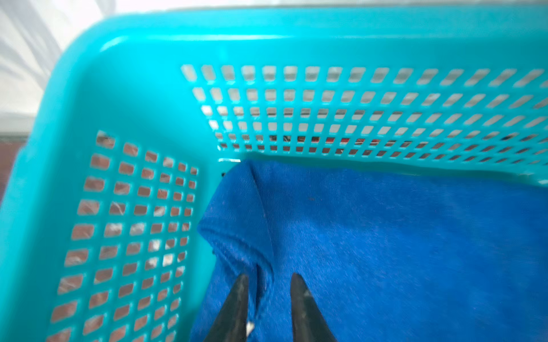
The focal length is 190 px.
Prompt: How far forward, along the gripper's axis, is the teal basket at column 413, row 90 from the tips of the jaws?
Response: About 0.037 m, forward only.

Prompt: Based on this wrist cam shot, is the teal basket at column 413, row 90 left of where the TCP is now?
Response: Nope

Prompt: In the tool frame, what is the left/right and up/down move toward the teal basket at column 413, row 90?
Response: It's 0.072 m to the right and 0.078 m up in the gripper's frame.

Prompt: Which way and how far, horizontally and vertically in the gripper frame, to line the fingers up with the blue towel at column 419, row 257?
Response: The in-plane displacement from the gripper axis to the blue towel at column 419, row 257 amounts to 0.115 m to the right and 0.030 m down.

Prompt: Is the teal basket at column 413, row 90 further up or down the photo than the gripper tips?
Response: The teal basket at column 413, row 90 is further up in the photo.

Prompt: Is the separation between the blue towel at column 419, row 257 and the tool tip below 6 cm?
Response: Nope

